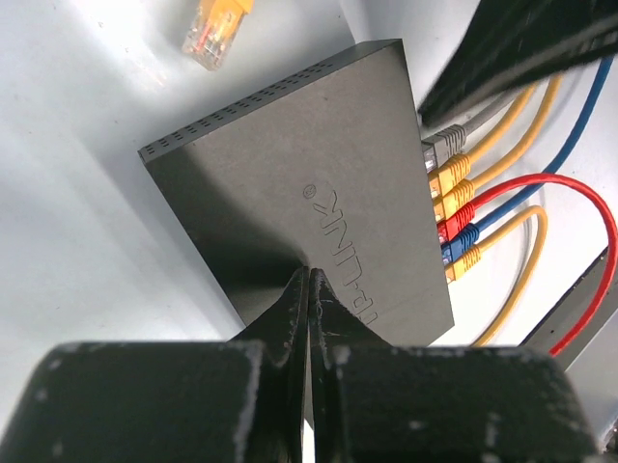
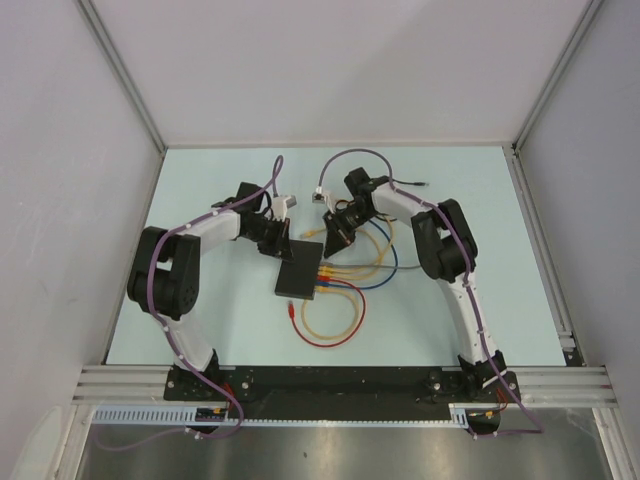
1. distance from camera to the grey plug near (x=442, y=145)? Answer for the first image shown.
6.7 inches
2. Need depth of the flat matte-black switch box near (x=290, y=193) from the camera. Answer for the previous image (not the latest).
5.1 inches
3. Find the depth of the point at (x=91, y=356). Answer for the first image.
1.3 inches
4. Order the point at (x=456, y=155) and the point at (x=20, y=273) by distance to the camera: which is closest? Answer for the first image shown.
The point at (x=20, y=273)
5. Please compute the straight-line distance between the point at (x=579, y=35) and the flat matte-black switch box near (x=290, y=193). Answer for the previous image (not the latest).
3.8 inches
